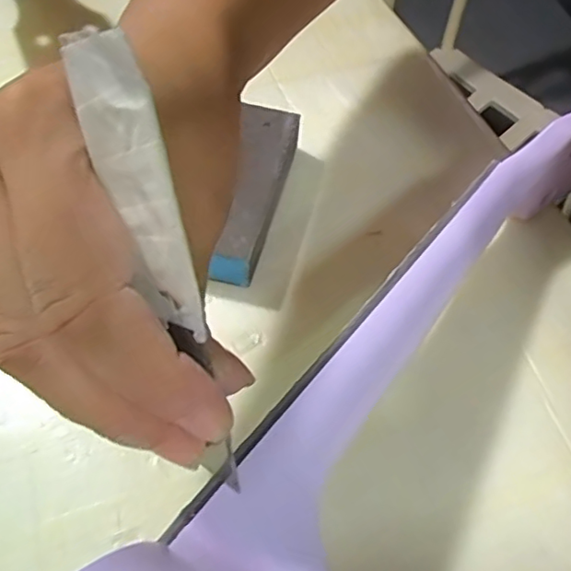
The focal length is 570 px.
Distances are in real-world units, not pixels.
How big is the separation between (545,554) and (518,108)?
1188 mm

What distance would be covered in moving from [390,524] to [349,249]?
13.2cm

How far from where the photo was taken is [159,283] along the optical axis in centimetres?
11.9

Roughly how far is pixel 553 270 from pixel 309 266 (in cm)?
12.2

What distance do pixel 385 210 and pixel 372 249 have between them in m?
0.03

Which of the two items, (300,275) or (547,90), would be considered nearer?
(300,275)

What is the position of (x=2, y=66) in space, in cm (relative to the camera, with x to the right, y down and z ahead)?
(-17.7, -13.7, 36.0)

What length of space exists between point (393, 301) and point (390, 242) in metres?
0.10

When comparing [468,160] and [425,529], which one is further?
[468,160]

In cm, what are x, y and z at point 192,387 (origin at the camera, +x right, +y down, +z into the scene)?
(-1.9, 2.1, 11.8)

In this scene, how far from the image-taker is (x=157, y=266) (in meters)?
0.12

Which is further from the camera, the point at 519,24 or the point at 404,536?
the point at 519,24

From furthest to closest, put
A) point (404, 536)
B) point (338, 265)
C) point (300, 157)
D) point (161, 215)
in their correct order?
point (300, 157), point (338, 265), point (404, 536), point (161, 215)

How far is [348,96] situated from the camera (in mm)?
353

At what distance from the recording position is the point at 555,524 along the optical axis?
0.22m

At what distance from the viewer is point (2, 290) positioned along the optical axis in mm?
117

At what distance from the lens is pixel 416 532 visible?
220mm

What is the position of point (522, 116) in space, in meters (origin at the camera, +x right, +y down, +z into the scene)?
(0.500, -0.356, 1.212)

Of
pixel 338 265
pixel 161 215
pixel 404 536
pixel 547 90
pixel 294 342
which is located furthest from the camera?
pixel 547 90

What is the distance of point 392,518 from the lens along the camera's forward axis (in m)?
0.22

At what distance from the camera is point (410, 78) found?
0.37m

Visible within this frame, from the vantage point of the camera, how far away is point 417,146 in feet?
1.10
